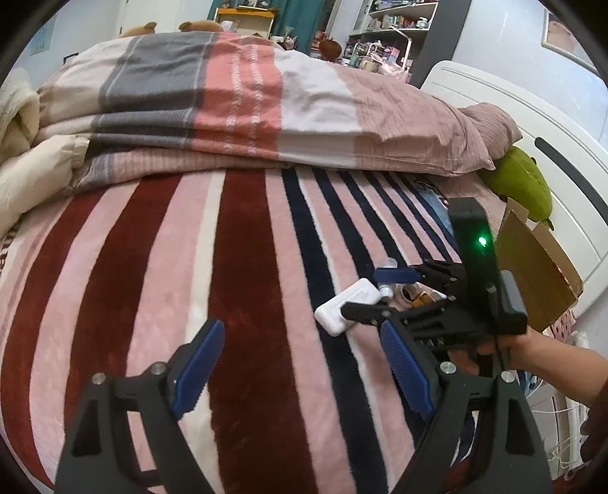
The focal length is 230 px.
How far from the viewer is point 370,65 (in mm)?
1116

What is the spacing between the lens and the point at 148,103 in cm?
26.4

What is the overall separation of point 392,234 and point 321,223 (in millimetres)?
130

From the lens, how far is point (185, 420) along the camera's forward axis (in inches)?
5.19

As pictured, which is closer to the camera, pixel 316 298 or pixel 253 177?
pixel 316 298

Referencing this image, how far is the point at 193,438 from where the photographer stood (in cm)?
12.3

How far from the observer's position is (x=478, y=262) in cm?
12.8

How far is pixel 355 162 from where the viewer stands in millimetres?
451

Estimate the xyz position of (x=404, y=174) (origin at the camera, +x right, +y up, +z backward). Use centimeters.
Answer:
(29.9, 24.4, -61.7)

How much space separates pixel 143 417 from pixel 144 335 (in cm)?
15.5

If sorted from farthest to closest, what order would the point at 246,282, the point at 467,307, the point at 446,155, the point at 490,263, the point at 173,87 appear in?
the point at 446,155, the point at 173,87, the point at 246,282, the point at 467,307, the point at 490,263

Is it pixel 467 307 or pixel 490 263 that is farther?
pixel 467 307

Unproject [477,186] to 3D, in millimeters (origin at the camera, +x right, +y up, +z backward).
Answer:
(543, 220, -554)

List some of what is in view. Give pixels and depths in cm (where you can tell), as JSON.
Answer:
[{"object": "bed", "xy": [236, 288], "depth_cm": 23.2}, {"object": "folded duvet", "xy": [236, 102], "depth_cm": 33.4}, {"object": "white headboard", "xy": [532, 125]}]

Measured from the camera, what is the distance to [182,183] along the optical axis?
0.33 meters

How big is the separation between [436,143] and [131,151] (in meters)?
0.65

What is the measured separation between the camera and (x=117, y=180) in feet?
0.91
